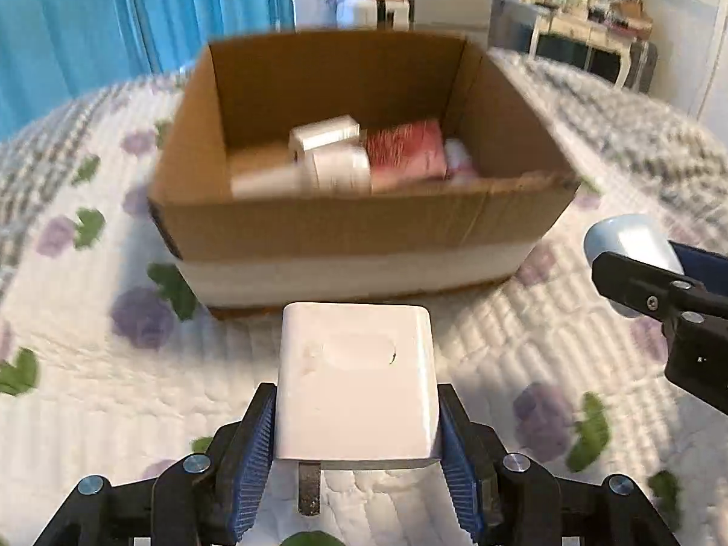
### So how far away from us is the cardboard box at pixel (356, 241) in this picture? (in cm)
around 17.8 centimetres

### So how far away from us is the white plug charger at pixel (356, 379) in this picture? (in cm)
around 9.6 centimetres

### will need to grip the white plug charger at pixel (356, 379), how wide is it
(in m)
around 0.043 metres

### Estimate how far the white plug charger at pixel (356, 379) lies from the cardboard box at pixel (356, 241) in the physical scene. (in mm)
around 96 millimetres

